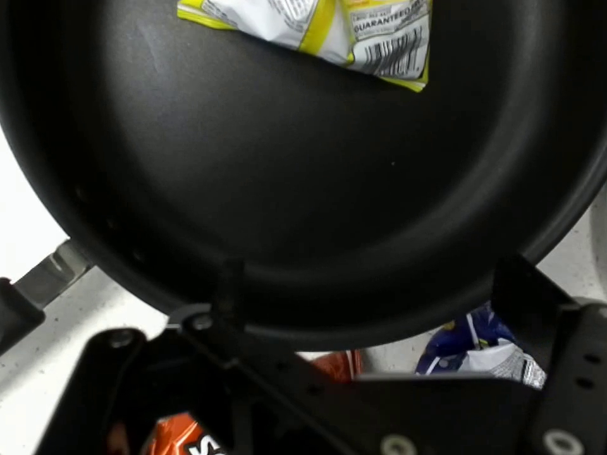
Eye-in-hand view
From the lens, the spot at pixel (142, 220) is about 23.5 centimeters away.
The estimated depth of the spot at pixel (530, 193) from the camera is 24.6 centimeters.
The z-distance from the camera to the spot at pixel (3, 90) is 17.6 centimeters.
From the camera, the spot at pixel (449, 97) is more distant than the spot at pixel (308, 416) by 17.6 centimeters.
The spot at pixel (389, 258) lies at roughly 26.7 centimeters from the camera.
The spot at pixel (100, 80) is at a depth of 22.7 centimeters.
Straight-line distance, the spot at pixel (3, 90) to the spot at pixel (142, 220): 8.5 centimeters.
